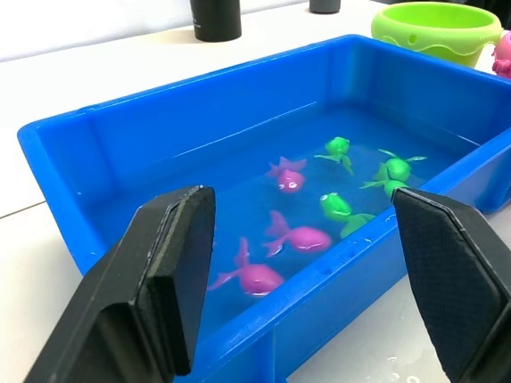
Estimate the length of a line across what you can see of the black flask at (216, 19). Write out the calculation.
True size ≈ 8.1 cm
Opposite edges: (193, 21), (240, 19)
Size in pixels = √((240 − 193)² + (21 − 19)²) = 47 px
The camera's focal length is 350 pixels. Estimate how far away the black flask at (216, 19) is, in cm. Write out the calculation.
Depth = focal length × true size ÷ size in pixels = 350 × 8.1 ÷ 47 = 60.3 cm
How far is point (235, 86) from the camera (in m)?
0.276
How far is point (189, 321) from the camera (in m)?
0.066
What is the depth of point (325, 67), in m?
0.320
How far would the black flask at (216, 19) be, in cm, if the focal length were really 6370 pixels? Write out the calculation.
Depth = focal length × true size ÷ size in pixels = 6370 × 8.1 ÷ 47 = 1097.8 cm
